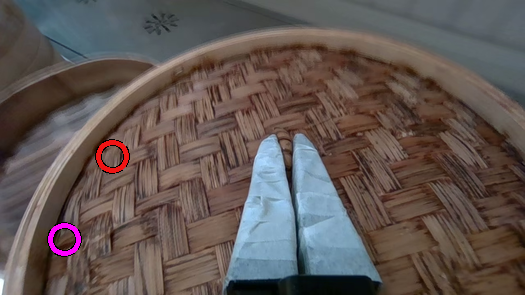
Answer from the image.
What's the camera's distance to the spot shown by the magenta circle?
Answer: About 145 millimeters.
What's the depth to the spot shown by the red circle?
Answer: Roughly 174 millimeters from the viewpoint.
